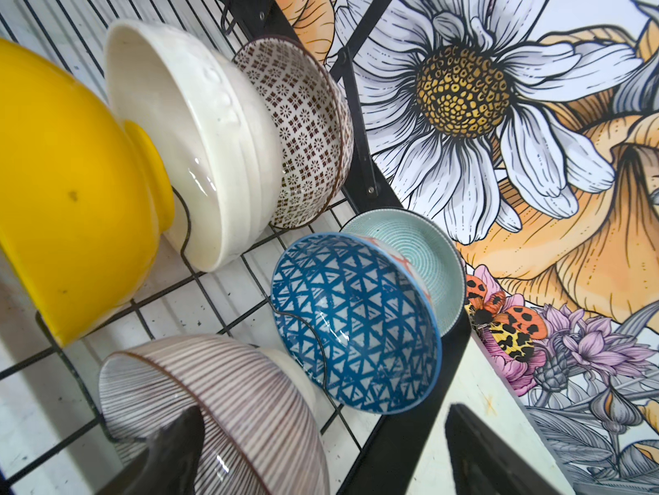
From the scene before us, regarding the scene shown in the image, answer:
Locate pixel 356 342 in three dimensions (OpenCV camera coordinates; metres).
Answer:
(0.021, 0.068, 0.208)

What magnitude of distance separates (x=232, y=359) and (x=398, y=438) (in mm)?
148

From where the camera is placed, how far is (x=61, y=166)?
0.080 metres

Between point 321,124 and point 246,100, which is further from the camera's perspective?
point 321,124

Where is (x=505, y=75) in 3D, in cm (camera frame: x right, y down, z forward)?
(17.6, -15.9, 28.6)

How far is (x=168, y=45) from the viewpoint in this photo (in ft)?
0.373

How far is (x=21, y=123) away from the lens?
7.7cm

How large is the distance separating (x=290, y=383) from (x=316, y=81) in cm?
16.4

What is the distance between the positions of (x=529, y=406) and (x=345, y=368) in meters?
0.394

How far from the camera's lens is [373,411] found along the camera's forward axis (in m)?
0.177

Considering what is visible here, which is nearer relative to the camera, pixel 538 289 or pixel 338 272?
pixel 338 272

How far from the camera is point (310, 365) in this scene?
20.7 centimetres

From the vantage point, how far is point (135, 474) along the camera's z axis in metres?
0.062

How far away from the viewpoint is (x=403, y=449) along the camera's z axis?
178 mm

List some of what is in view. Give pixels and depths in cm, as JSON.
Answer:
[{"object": "mauve line-patterned ceramic bowl", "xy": [218, 386], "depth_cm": 8.8}]

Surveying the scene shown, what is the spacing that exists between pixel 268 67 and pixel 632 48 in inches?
11.51

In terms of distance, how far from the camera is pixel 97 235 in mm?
86

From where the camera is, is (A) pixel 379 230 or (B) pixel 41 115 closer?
(B) pixel 41 115
